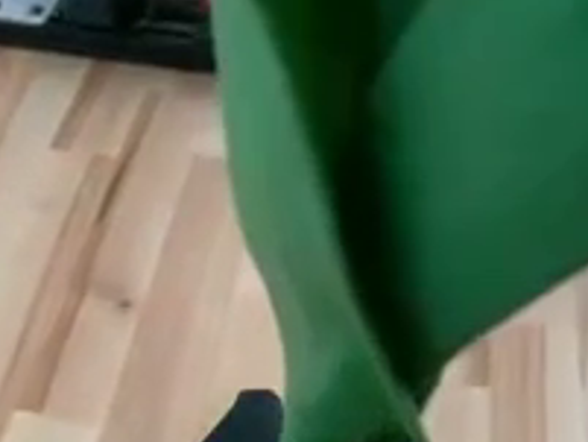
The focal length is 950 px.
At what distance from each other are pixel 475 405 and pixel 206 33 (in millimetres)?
306

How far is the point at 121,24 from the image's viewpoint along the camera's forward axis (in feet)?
2.066

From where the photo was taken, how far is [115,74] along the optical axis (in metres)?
0.624

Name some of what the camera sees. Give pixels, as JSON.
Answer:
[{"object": "thin green stem", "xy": [352, 361]}]

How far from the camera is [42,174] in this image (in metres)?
0.551

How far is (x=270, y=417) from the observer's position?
0.096 meters

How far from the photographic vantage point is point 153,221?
531mm

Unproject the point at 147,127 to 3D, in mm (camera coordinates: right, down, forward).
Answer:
(-92, -58, 588)

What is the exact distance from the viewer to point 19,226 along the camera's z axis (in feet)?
1.698

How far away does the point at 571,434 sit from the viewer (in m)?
0.455

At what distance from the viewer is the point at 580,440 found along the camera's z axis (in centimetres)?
45.2

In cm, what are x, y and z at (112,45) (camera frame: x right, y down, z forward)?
(-12.2, -11.6, 62.8)
